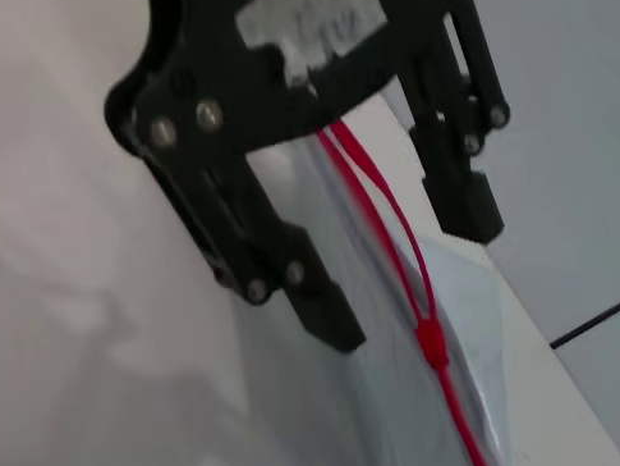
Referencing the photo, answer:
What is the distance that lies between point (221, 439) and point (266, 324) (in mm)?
61

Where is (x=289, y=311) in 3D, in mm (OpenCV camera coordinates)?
(-10, 37, 364)

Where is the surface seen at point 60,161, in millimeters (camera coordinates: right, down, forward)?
(-109, -31, 343)

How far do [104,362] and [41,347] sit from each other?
2.4cm

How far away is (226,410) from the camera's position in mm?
318

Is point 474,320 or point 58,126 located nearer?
point 58,126

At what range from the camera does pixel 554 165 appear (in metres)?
0.435

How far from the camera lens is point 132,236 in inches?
13.40

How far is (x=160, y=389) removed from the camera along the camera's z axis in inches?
12.13

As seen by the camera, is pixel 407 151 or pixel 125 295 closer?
pixel 125 295

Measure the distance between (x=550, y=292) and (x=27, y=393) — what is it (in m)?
0.298

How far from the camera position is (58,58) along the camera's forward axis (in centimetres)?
37.4

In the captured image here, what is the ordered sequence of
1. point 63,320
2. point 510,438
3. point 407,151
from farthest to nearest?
point 407,151 > point 510,438 > point 63,320

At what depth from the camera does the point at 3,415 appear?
273 mm

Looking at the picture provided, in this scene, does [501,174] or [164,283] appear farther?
[501,174]

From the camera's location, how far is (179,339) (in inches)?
12.78

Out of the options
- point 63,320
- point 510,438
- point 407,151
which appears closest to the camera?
point 63,320

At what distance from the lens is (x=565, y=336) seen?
0.450 meters

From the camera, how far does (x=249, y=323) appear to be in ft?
1.142

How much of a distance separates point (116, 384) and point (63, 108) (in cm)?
13.5

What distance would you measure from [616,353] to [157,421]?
0.869 feet

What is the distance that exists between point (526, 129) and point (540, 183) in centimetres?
3.2

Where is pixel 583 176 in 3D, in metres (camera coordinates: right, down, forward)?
(0.150, -0.031, 0.424)
